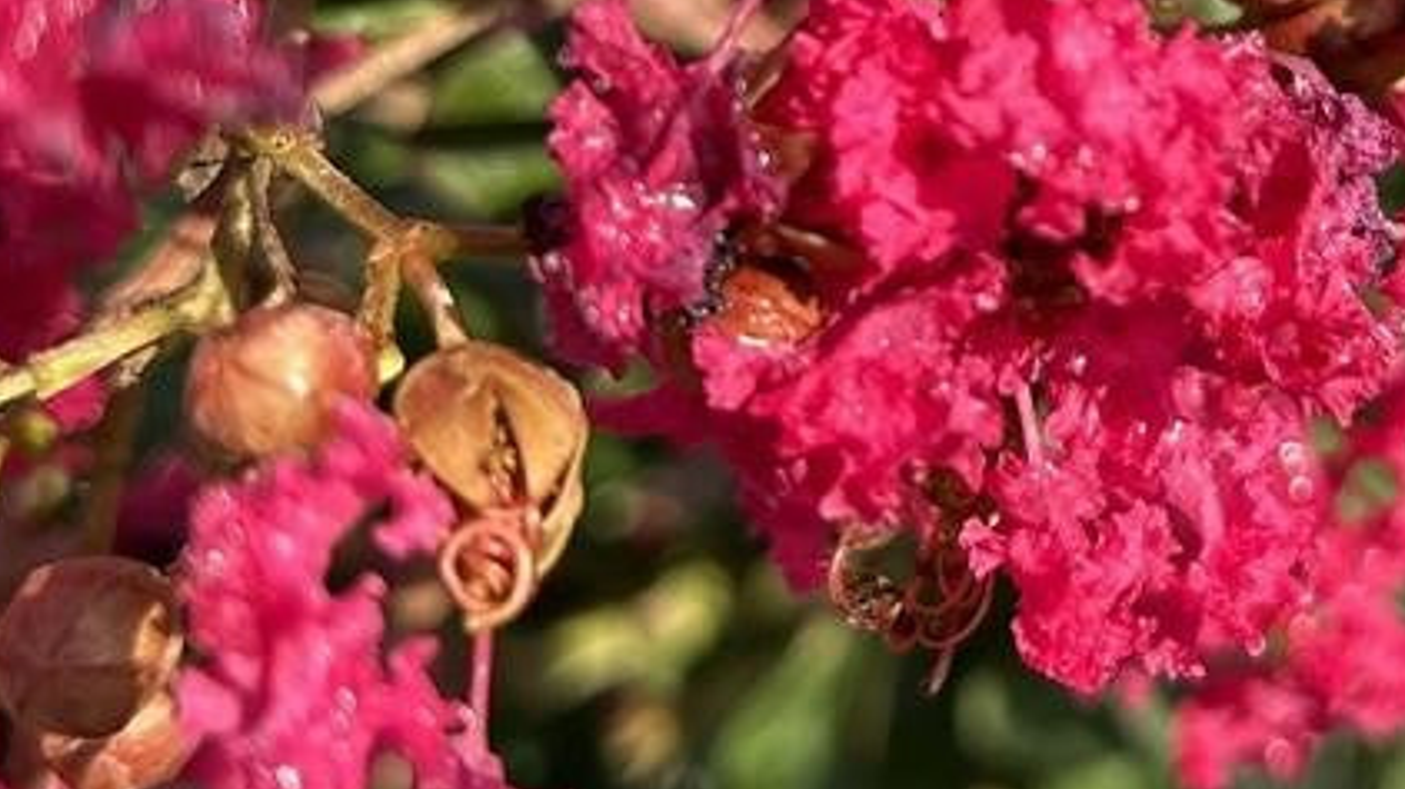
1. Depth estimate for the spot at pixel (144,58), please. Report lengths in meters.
0.172
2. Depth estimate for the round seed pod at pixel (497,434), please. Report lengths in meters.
0.200
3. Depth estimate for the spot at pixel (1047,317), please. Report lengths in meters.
0.206
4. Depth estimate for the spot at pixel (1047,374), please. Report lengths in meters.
0.207
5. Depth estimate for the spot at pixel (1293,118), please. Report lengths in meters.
0.204
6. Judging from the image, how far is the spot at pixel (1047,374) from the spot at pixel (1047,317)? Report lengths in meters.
0.003
